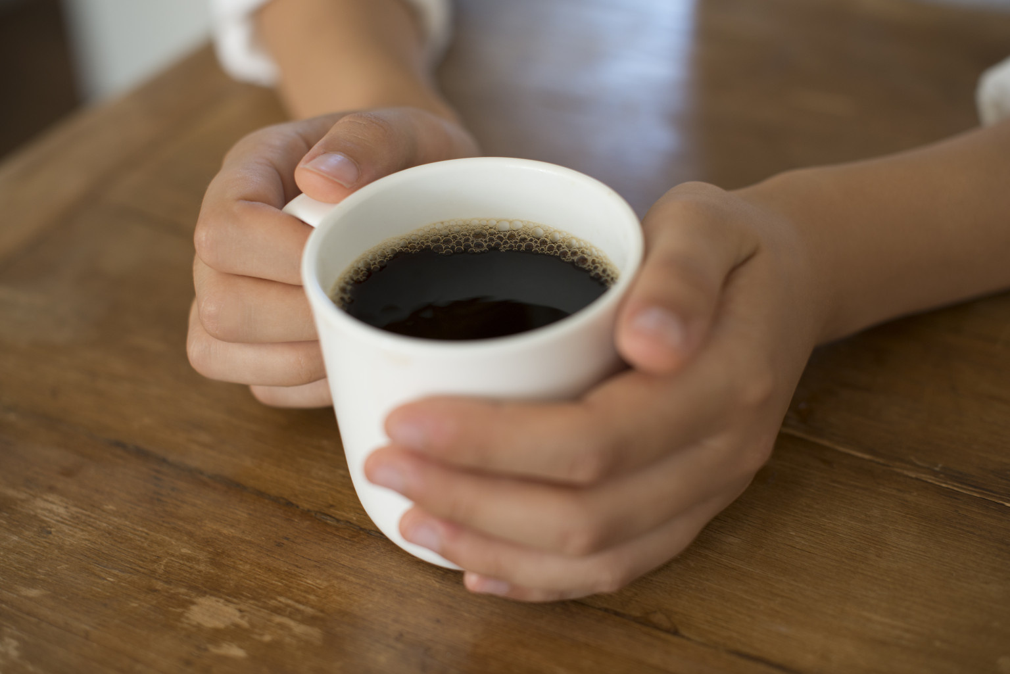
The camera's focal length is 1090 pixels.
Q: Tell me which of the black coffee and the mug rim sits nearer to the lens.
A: the mug rim
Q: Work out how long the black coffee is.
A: approximately 7.7cm
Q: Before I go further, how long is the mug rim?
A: approximately 8.0cm
